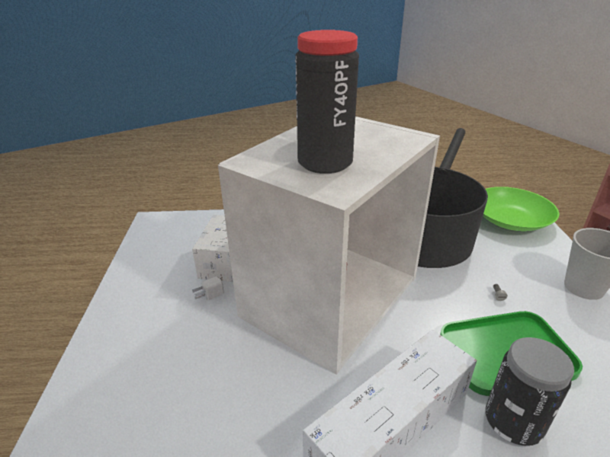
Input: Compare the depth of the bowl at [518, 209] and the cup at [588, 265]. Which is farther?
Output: bowl
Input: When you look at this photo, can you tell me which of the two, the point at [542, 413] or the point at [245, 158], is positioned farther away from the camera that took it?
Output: point at [245, 158]
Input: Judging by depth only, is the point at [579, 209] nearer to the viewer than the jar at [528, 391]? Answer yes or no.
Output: No.
